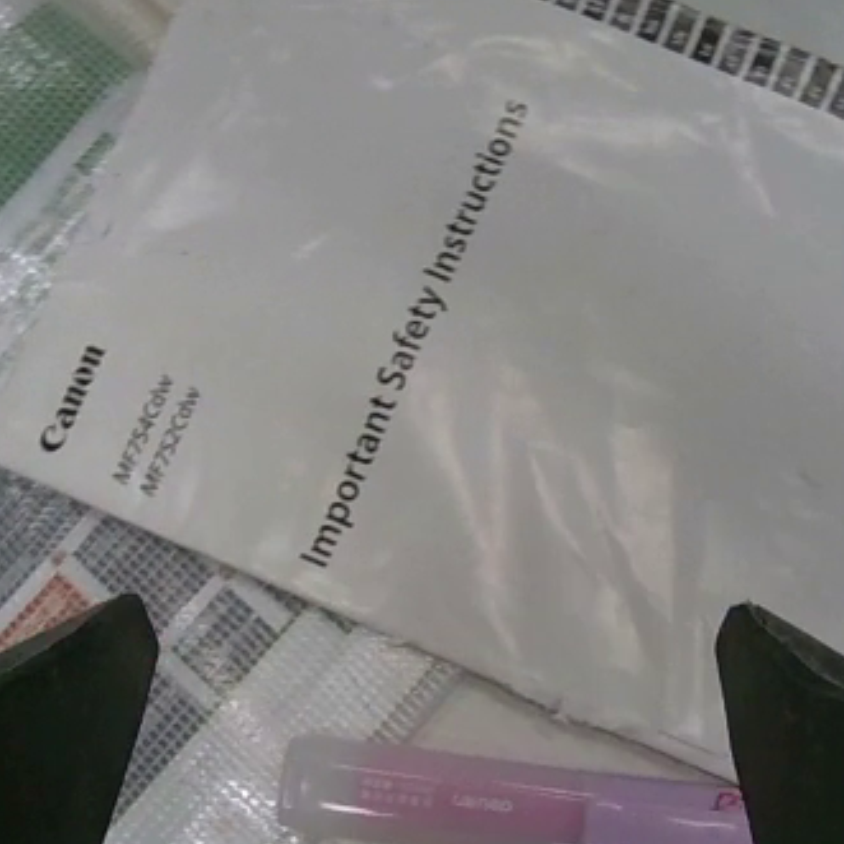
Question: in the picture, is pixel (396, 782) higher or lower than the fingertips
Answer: In the picture, pixel (396, 782) appears lower than the fingertips.

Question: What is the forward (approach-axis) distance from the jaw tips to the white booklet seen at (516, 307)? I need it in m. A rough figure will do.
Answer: Roughly 0.12 m ahead of the tips.

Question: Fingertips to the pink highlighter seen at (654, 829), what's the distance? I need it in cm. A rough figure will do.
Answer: approx 11 cm

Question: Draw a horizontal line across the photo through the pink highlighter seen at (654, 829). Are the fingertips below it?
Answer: No.

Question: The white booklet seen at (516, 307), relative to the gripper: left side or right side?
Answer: From what I can see, right.

